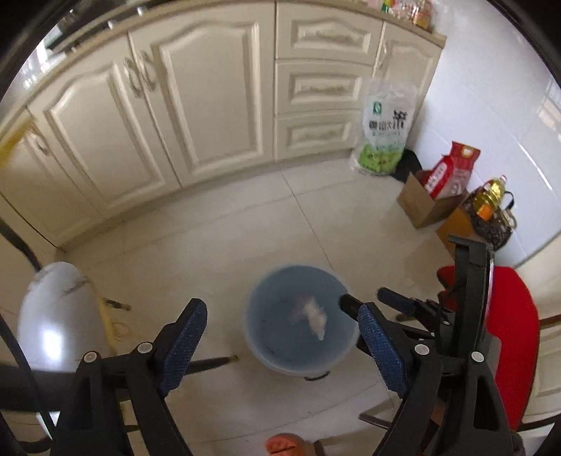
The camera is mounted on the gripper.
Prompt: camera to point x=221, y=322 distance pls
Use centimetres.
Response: Around 63.3 centimetres.

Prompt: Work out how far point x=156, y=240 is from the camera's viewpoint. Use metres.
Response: Around 0.763 metres.

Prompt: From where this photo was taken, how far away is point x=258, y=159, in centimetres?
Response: Around 83.6 centimetres.

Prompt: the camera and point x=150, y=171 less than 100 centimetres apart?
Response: Yes.

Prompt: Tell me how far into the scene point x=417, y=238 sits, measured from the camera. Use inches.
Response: Around 31.6 inches.

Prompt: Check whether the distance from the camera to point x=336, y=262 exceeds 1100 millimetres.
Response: No.

